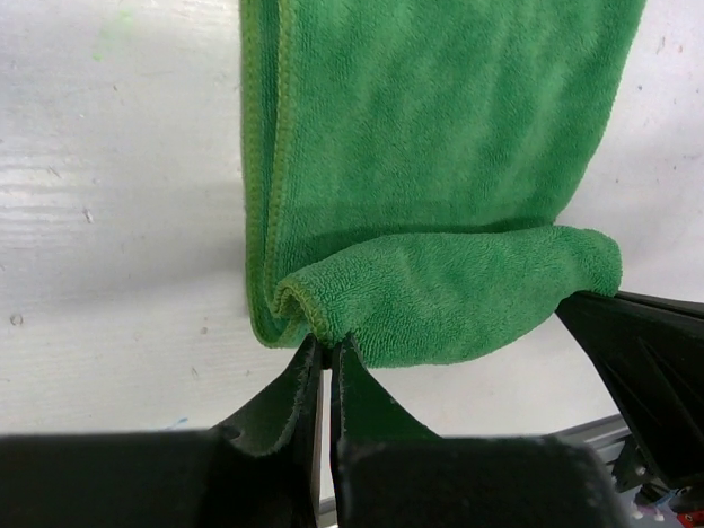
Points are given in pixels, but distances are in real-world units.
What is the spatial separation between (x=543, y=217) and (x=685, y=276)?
178mm

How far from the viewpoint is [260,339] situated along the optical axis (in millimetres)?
188

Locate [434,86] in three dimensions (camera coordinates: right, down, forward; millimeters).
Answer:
(32, -68, 167)

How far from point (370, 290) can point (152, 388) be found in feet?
0.364

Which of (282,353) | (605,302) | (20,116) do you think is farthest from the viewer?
(282,353)

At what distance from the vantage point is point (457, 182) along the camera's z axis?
0.188m

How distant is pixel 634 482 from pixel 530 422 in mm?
185

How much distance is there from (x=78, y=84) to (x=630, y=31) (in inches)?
8.36

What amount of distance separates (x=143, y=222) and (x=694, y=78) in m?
0.279

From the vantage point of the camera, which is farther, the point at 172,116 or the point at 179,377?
the point at 179,377

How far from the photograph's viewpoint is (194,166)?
157 millimetres

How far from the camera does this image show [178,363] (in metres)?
0.189

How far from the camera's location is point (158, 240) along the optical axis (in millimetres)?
163

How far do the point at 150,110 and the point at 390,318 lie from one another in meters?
0.106

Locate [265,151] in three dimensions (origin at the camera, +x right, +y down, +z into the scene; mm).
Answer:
(-31, -41, 159)

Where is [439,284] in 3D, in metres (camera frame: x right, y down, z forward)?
(0.032, 0.008, 0.162)

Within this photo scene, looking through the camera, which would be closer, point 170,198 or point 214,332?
point 170,198

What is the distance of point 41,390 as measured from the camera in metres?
0.171

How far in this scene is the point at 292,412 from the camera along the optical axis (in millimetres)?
83

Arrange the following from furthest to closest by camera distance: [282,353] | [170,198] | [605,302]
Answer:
1. [282,353]
2. [605,302]
3. [170,198]

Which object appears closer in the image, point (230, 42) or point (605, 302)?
point (230, 42)

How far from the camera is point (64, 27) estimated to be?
0.128 metres

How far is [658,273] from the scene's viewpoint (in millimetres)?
296
